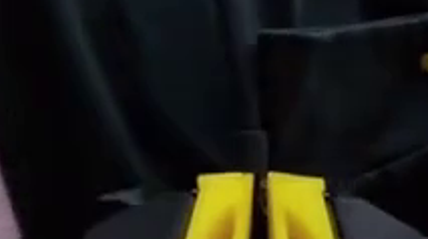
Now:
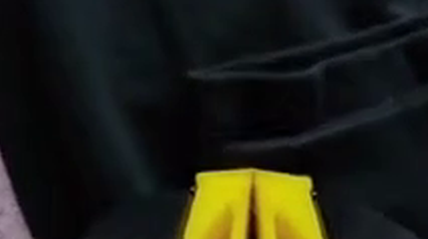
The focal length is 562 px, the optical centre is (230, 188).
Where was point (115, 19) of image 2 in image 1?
out of view
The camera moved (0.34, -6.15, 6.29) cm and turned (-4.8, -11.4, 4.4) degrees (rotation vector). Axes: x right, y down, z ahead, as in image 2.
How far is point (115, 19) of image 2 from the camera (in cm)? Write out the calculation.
In image 1: out of view, so can't triangulate
Depth ≈ 17.1 cm
